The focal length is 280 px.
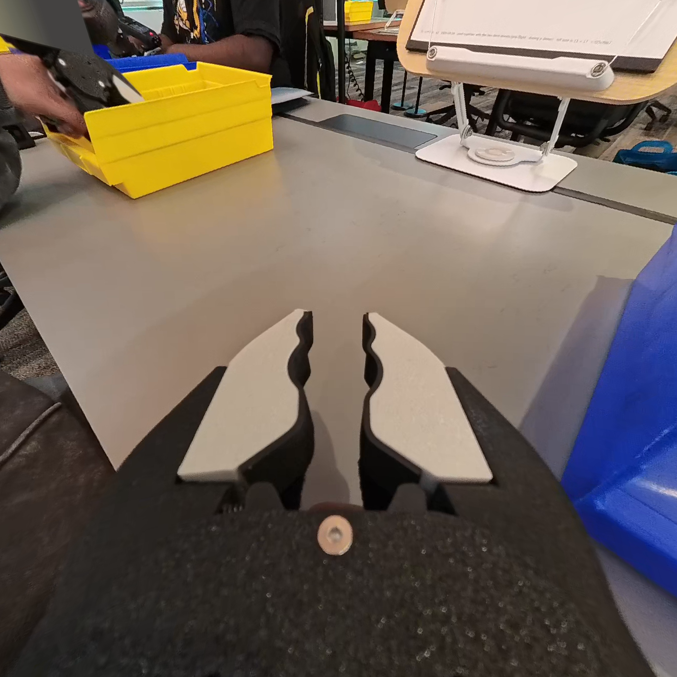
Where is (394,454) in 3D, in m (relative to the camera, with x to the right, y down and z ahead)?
(0.013, 0.027, 0.067)

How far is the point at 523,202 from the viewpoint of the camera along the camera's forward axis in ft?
1.28

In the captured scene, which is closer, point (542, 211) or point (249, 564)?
point (249, 564)

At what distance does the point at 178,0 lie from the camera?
3.335 ft

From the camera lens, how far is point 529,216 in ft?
1.20

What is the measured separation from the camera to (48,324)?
0.840ft

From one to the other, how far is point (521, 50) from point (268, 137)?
38.3 centimetres

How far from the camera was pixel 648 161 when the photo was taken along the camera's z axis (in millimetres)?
1557

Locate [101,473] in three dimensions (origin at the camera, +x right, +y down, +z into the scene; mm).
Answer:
(-185, 105, 221)

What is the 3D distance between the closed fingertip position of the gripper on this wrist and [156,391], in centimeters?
16.0

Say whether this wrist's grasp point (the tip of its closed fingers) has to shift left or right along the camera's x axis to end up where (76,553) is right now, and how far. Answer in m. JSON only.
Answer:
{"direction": "left", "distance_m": 0.045}

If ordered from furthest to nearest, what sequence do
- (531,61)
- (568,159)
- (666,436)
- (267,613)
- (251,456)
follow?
(568,159)
(531,61)
(666,436)
(251,456)
(267,613)

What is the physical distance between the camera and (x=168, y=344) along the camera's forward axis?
241mm

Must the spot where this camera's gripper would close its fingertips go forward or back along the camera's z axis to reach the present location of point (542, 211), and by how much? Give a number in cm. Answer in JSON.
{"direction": "forward", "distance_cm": 23.3}

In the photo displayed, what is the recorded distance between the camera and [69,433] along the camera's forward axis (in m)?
0.24

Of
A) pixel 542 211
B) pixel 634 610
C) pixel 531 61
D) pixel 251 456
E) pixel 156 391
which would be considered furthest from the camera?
pixel 542 211

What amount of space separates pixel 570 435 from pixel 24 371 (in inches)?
62.44

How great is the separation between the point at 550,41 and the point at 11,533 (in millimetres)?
642

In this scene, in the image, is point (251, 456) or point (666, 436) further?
point (666, 436)

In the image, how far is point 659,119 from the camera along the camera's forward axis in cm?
278.1

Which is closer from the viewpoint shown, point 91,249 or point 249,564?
point 249,564

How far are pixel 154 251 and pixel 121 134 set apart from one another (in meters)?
0.17

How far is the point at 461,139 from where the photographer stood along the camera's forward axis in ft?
1.69

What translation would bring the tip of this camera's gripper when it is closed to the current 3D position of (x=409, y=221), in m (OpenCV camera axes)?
(0.092, -0.139, 0.220)

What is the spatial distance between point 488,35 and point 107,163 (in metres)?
0.50

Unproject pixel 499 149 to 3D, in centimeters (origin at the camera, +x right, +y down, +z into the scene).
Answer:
(27.5, -32.4, 48.7)

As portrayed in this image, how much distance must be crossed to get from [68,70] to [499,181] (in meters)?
0.58
